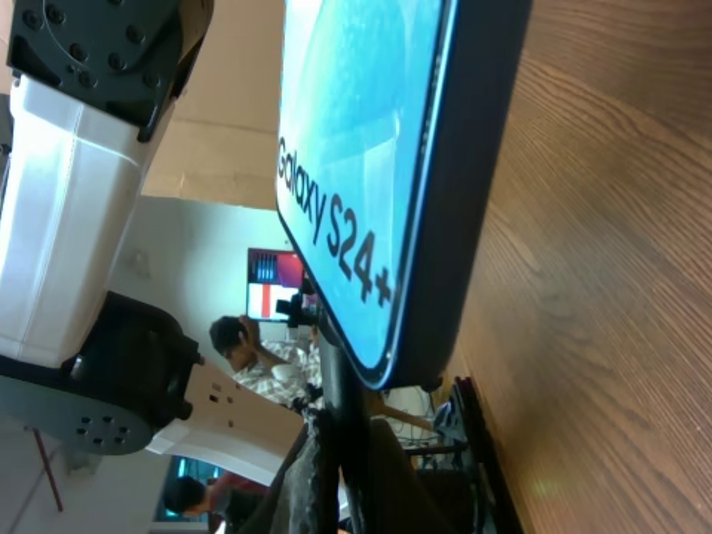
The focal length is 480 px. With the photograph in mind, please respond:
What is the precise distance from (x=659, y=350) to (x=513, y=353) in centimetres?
19.1

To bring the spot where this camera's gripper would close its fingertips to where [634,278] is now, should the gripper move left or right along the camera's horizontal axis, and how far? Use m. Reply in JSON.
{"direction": "right", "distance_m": 0.190}

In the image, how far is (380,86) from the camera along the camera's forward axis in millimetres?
52

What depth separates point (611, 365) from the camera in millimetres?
340

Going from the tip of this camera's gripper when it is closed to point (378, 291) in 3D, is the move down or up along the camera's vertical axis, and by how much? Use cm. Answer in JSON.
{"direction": "up", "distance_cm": 3.2}

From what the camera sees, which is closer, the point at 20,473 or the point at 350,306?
the point at 350,306

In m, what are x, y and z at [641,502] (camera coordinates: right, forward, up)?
(0.181, 0.301, -0.149)

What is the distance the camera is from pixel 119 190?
0.769 ft

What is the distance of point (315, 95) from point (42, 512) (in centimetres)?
454.5

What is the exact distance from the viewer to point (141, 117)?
0.210 meters

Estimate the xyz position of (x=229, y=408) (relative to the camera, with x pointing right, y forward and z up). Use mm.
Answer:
(-96, 366, -107)

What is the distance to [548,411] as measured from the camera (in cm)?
41.4

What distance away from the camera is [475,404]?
55.7 cm

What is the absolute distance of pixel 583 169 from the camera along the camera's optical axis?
39.6 centimetres

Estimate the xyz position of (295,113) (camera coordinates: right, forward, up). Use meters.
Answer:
(-0.011, 0.088, 0.028)

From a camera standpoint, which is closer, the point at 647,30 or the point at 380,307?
the point at 380,307

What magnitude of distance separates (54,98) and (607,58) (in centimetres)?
38.2

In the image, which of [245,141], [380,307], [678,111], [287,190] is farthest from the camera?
[245,141]

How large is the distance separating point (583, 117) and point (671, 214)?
5.44 inches

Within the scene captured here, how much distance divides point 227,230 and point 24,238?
3.328 meters

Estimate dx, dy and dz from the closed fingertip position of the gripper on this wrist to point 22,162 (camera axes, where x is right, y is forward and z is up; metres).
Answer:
(-0.154, 0.126, 0.082)

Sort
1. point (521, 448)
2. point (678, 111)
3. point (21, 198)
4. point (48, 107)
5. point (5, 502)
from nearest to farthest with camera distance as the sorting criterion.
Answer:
point (48, 107) → point (21, 198) → point (678, 111) → point (521, 448) → point (5, 502)

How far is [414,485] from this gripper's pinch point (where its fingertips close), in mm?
30

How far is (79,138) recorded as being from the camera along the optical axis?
0.700 ft

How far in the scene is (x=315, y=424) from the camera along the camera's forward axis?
0.085m

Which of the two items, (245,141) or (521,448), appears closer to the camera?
(521,448)

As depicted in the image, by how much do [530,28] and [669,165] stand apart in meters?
0.285
